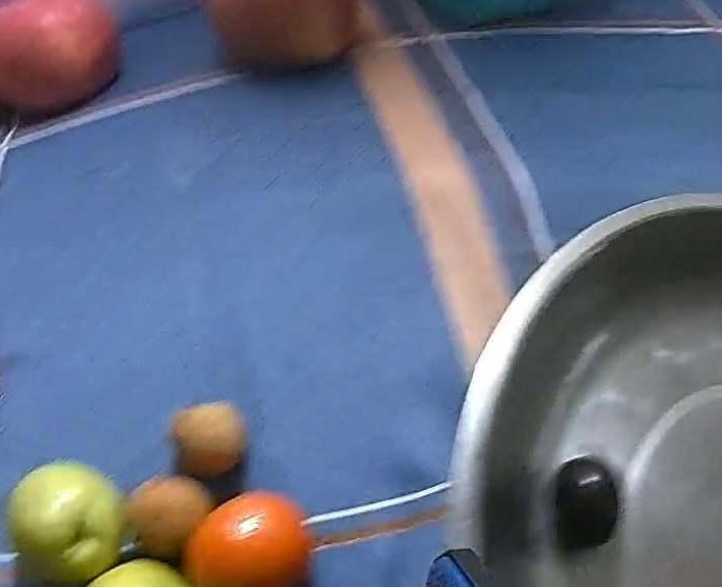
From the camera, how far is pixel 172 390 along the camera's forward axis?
217 millimetres

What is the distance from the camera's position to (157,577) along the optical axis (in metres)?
0.16

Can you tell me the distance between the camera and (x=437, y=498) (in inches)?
7.54

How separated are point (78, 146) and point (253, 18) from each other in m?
0.11

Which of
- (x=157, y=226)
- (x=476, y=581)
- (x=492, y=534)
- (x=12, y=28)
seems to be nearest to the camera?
(x=476, y=581)

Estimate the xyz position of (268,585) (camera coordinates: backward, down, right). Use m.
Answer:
(-0.159, 0.080, -0.023)

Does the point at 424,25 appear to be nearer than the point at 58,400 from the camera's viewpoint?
No

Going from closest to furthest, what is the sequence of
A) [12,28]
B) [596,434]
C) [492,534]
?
[492,534] < [596,434] < [12,28]

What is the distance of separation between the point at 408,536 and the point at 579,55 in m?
0.26

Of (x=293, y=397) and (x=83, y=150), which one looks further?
(x=83, y=150)

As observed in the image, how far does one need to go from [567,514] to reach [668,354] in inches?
3.27

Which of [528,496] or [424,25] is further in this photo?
[424,25]

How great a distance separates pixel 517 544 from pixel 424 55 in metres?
0.24

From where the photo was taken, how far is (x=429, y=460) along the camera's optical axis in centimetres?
19.9

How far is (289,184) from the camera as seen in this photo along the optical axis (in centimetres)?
26.4

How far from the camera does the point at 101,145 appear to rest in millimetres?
292

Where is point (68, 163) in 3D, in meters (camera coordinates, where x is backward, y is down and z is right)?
(-0.287, -0.069, -0.143)

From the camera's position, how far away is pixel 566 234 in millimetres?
241

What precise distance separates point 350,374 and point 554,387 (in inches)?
2.77

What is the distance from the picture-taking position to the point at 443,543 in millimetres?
184

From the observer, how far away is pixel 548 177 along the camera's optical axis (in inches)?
10.07

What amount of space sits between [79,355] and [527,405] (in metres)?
0.17

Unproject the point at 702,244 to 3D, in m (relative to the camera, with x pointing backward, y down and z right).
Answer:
(-0.216, -0.023, 0.133)
